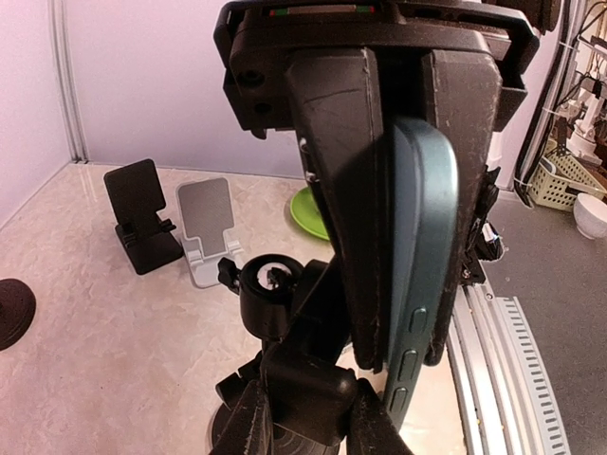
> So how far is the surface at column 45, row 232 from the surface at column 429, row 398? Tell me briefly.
Roughly 58.7 cm in a straight line.
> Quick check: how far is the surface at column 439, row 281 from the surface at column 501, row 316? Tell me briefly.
approx 41.5 cm
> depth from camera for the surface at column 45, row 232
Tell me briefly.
The depth is 43.1 cm.
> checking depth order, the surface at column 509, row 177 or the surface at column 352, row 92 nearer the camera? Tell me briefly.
The surface at column 352, row 92, it seems.
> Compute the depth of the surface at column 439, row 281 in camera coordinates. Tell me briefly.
Depth: 5.8 cm.
